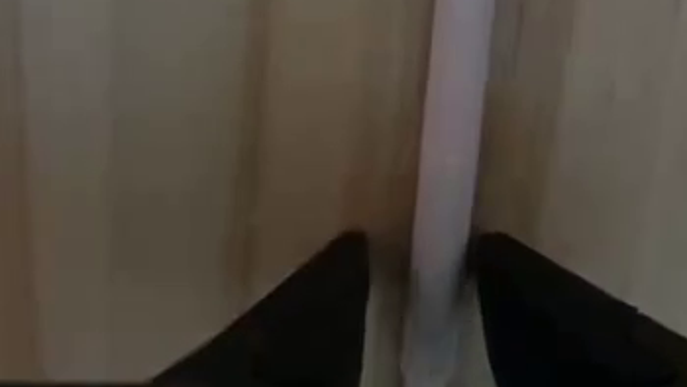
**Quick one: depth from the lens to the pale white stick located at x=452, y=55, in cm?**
7.8 cm

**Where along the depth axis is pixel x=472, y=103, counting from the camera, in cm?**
8.0 cm

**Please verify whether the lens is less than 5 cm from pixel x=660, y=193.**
No

